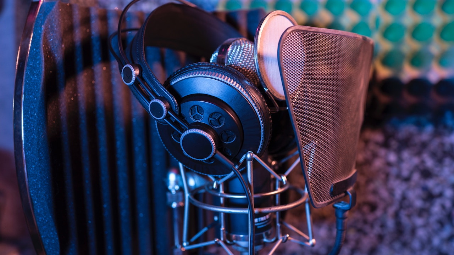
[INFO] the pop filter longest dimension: 0.15 metres
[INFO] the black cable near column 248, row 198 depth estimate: 0.27 metres
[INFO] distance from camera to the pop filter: 0.28 metres
